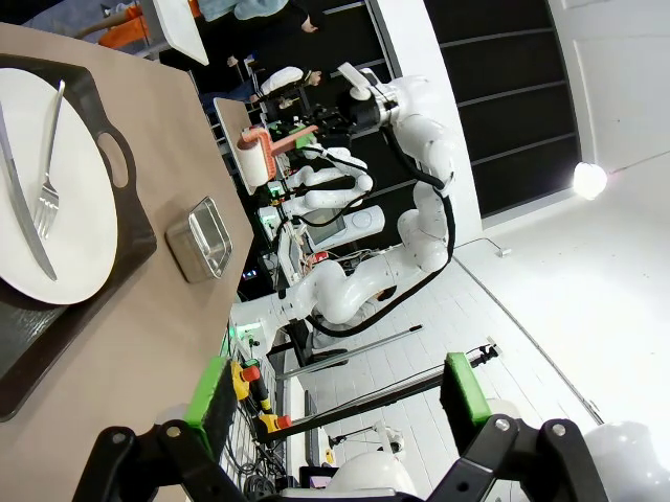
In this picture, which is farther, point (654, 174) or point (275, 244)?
point (654, 174)

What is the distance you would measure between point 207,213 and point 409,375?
3044 mm

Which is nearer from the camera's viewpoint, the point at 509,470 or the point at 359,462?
the point at 509,470

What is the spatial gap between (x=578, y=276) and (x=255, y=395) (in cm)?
384.7

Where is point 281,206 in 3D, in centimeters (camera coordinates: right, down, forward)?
(-32.4, -30.7, 230.0)

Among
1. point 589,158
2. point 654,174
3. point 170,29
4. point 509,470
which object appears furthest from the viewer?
point 589,158

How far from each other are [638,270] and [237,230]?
13.616 ft

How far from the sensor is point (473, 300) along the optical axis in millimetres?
4020

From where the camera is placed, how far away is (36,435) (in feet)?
0.690

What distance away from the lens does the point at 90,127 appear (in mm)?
422

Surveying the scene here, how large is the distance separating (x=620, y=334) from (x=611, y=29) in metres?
3.876

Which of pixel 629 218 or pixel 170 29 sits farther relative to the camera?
pixel 629 218

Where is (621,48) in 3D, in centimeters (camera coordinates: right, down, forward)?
(371.0, -269.2, 334.6)

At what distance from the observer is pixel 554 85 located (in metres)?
4.788

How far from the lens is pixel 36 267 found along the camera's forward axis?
0.265 m

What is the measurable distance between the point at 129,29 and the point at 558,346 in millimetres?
3926

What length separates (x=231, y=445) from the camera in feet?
2.721

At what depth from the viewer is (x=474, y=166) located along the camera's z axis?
5.145 meters

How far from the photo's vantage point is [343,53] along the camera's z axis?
4.574 m

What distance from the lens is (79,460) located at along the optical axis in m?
0.244

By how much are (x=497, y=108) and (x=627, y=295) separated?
3205 millimetres

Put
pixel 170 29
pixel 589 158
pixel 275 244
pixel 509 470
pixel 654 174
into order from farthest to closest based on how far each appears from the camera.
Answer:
pixel 589 158 > pixel 654 174 > pixel 275 244 > pixel 170 29 > pixel 509 470

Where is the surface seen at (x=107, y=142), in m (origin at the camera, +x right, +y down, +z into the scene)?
(-0.335, -0.169, 0.476)
